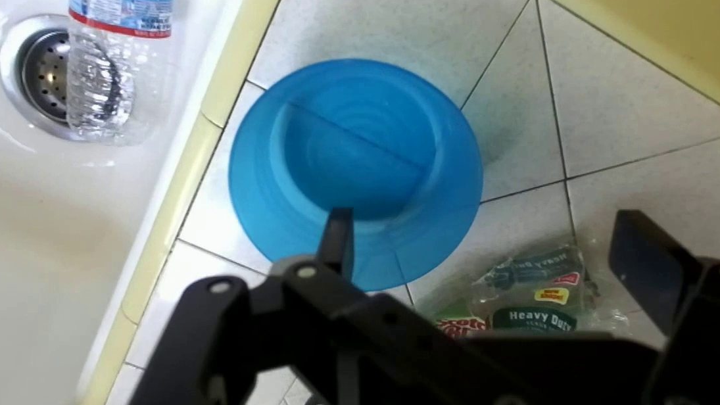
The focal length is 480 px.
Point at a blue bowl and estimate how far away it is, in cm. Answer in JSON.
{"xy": [354, 140], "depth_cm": 26.2}
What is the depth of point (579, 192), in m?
0.280
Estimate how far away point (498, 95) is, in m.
0.256
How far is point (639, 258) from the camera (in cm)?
14.3
